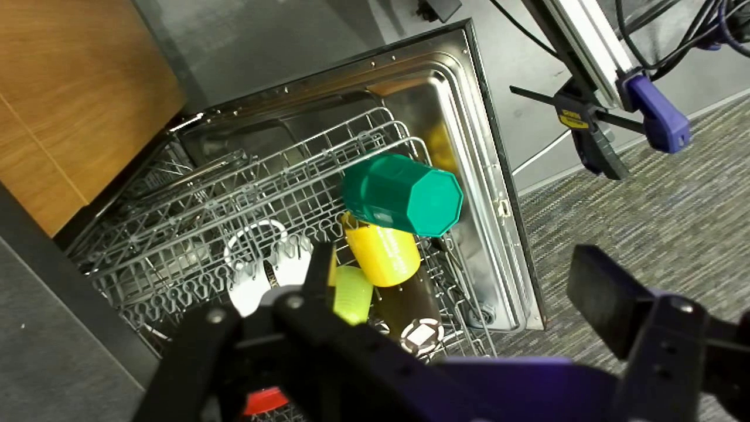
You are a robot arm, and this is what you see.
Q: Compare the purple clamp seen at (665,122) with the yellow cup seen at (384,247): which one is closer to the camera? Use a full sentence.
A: From the camera's viewpoint, the closer of the purple clamp seen at (665,122) and the yellow cup seen at (384,247) is the purple clamp.
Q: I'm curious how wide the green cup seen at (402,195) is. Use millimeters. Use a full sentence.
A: To fit around the green cup seen at (402,195), the fingers should spread 72 mm.
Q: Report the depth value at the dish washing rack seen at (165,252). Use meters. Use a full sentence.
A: The depth of the dish washing rack seen at (165,252) is 0.485 m.
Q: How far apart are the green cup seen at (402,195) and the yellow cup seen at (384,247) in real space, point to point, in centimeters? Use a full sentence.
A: A string stretched from the green cup seen at (402,195) to the yellow cup seen at (384,247) would measure 15.9 cm.
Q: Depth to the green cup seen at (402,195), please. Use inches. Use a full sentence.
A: Relative to the camera, the green cup seen at (402,195) sits at a depth of 16.0 in.
